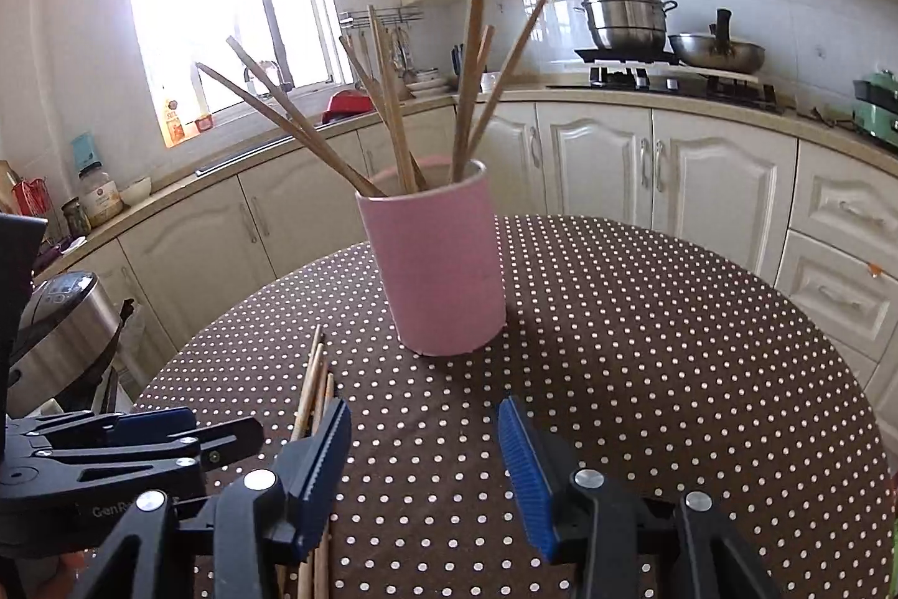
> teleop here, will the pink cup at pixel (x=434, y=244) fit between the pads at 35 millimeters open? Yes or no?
no
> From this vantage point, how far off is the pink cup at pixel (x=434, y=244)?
20.7 centimeters
